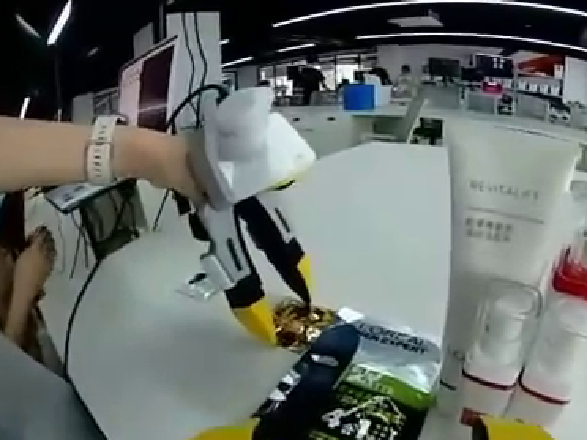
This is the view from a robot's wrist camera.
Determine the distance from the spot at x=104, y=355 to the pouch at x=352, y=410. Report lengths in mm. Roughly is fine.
267
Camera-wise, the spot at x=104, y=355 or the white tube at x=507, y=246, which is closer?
white tube at x=507, y=246
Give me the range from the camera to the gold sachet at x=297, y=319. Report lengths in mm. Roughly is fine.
309
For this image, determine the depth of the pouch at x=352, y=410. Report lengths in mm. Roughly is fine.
199
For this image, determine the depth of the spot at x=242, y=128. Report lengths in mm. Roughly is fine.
212
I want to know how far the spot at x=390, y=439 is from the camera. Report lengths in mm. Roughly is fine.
171
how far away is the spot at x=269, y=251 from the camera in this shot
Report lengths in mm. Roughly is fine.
319
